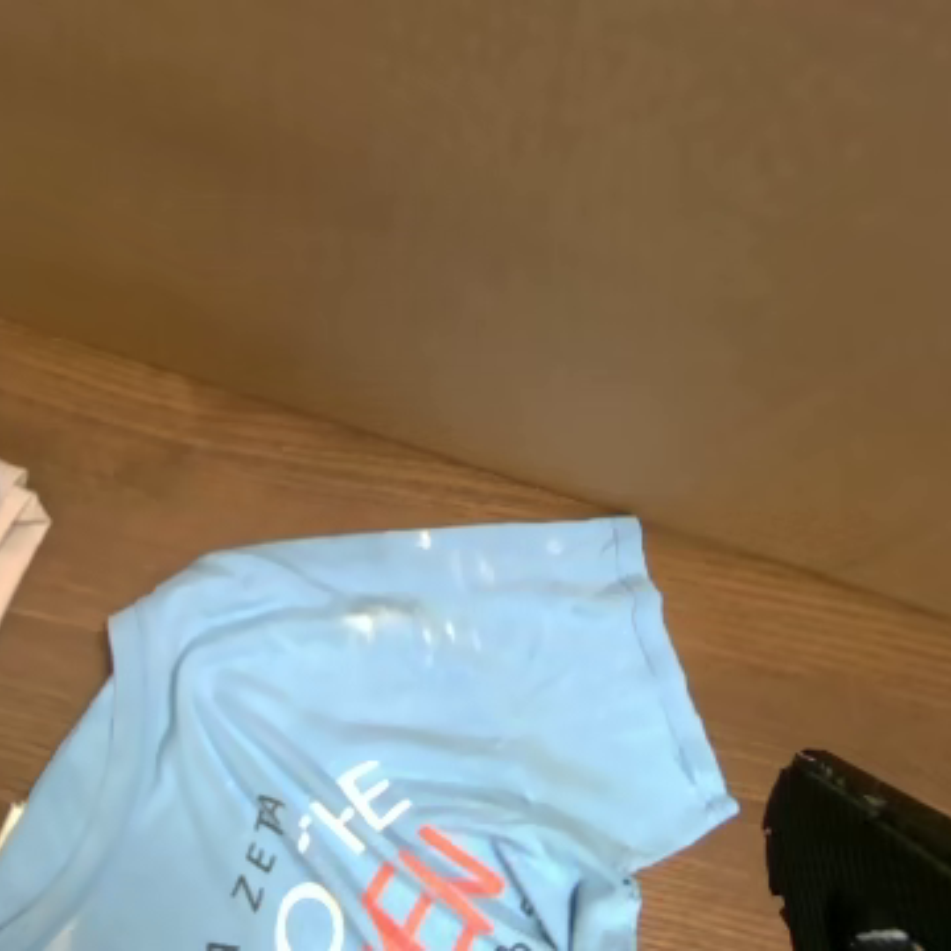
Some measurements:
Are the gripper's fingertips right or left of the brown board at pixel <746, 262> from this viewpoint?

left

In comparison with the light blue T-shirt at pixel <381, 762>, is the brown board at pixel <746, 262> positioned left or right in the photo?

right

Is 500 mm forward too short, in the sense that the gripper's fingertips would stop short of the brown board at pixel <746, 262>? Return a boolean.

false

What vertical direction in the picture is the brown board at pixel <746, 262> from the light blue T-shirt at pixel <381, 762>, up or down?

up

